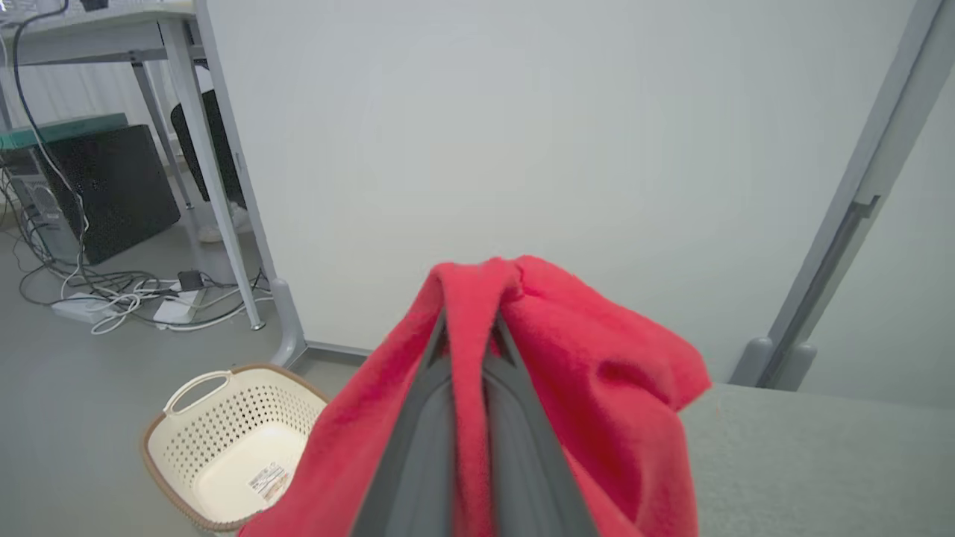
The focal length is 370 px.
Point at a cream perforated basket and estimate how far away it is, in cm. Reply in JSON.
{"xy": [254, 415], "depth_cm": 73.1}
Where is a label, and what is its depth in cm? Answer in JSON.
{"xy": [267, 482], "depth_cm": 66.0}
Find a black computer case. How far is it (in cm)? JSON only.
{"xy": [104, 186], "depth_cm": 147.1}
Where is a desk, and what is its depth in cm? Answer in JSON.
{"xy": [89, 29], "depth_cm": 73.0}
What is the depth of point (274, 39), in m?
0.567
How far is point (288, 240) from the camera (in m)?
0.761
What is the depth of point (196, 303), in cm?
120.1
